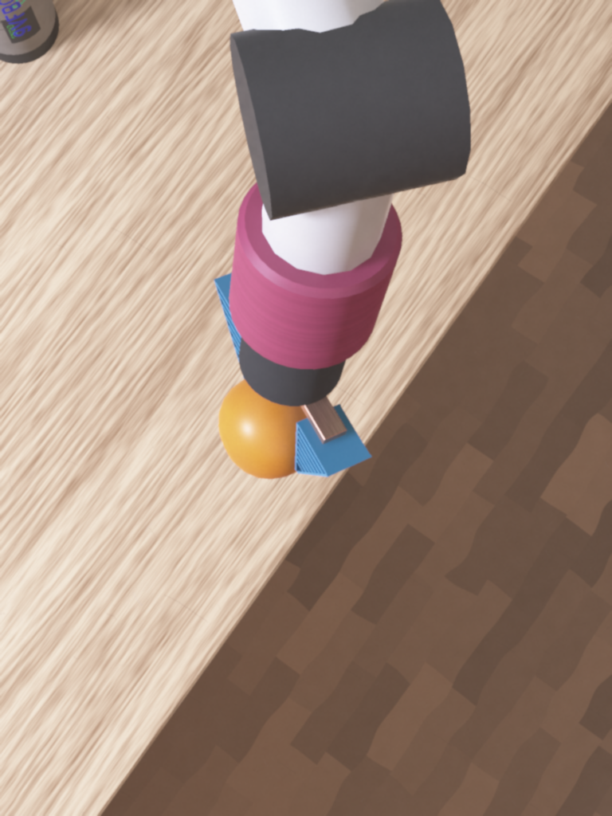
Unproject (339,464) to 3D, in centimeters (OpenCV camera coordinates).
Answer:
(1.7, 2.9, 53.0)

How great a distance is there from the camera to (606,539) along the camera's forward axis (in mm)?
1658

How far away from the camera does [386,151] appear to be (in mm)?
357

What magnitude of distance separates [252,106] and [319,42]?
0.032 meters

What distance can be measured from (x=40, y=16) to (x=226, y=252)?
0.216 metres

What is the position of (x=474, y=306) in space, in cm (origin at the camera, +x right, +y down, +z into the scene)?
(27.9, -16.8, 170.0)

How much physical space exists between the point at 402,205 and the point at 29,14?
303mm

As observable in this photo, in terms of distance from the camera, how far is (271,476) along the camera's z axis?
0.604m

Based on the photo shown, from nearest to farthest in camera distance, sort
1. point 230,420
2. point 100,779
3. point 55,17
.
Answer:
point 230,420 < point 100,779 < point 55,17

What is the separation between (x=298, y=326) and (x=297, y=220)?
0.193 ft

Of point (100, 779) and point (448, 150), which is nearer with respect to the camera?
point (448, 150)

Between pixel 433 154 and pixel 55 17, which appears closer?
pixel 433 154

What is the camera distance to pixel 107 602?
0.737 meters

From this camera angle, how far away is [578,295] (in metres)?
1.709

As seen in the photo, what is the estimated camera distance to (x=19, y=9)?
0.718 m

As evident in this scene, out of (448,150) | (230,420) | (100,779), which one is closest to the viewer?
(448,150)

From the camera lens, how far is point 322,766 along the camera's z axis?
5.233 ft

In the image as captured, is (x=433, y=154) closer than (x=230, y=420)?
Yes

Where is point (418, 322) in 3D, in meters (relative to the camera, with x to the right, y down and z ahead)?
(0.085, -0.064, 0.773)

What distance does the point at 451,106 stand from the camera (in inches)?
13.86

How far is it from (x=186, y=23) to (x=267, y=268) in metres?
0.446

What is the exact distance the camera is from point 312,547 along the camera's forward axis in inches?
64.50

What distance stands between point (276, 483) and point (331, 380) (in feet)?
0.788
